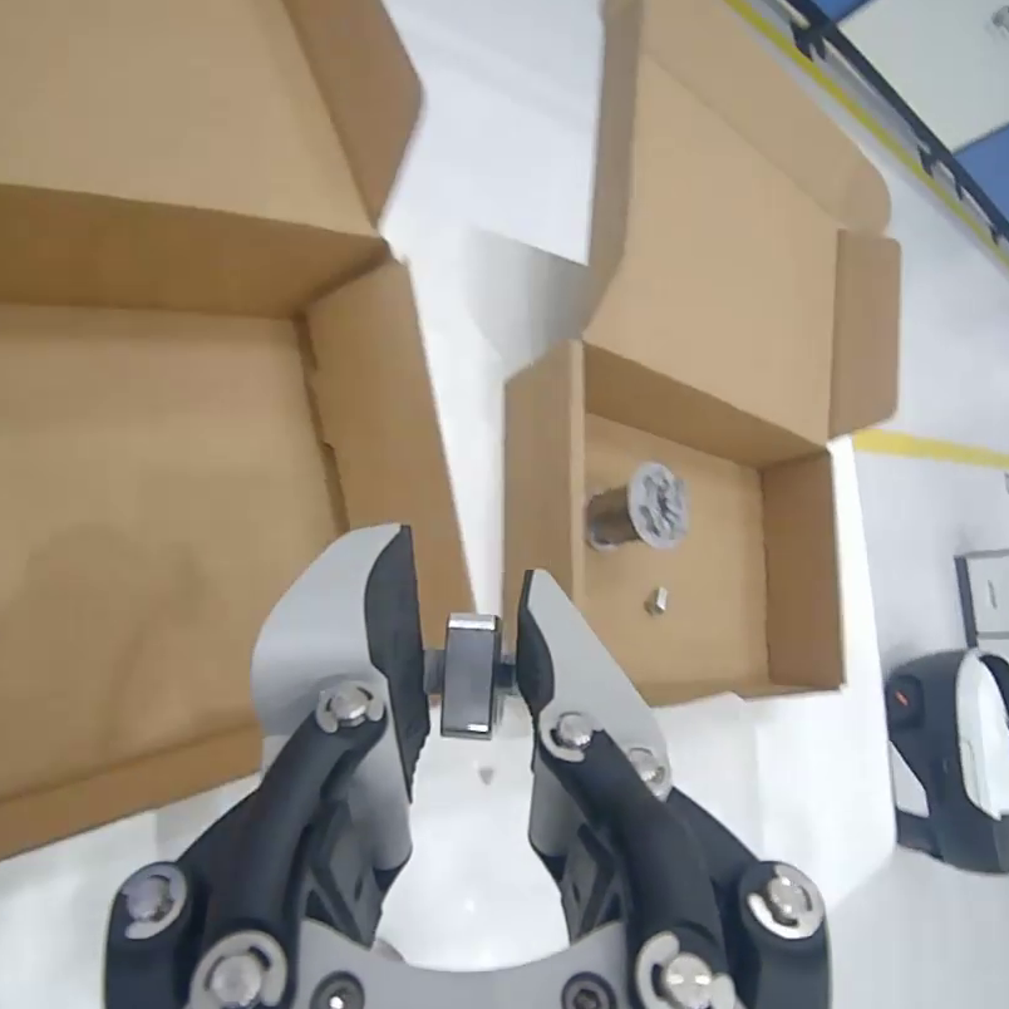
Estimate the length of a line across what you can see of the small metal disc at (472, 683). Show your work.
Actual size ~ 2.6 cm
Edge pixels: (469, 738), (477, 614)
Size in pixels = sqrt((477 - 469)**2 + (738 - 614)**2) = 124 px
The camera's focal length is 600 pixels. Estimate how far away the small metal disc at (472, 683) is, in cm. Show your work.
Distance from the camera = focal length * actual size / size in pixels = 600 * 2.6 / 124 = 12.6 cm
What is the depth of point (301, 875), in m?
0.077
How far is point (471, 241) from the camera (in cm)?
40.9
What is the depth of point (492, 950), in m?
0.366
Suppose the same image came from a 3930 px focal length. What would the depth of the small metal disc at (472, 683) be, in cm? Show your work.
Distance from the camera = focal length * actual size / size in pixels = 3930 * 2.6 / 124 = 82.4 cm
